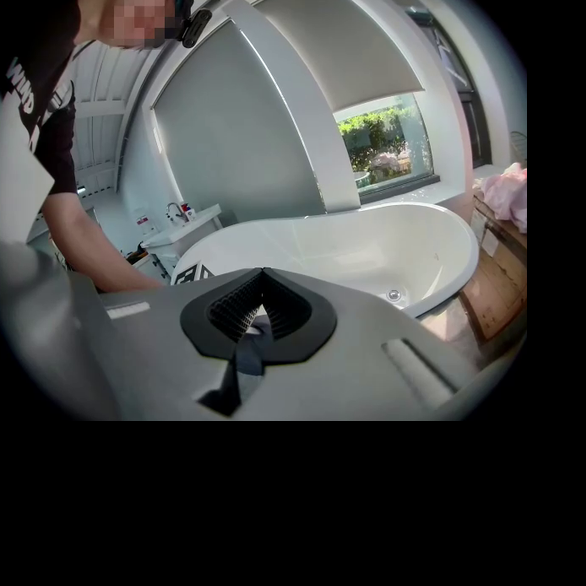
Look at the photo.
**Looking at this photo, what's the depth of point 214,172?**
114.0 cm

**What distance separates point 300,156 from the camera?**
81.2 cm

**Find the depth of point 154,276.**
109.4 cm

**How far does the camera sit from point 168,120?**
114.2 cm

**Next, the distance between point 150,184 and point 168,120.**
96.1 cm

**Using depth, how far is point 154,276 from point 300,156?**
190.3 cm

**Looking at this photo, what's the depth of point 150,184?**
151.1 cm

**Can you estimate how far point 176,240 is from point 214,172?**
72.1 cm

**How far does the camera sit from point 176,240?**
69.7 cm

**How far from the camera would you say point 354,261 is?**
66.0 cm

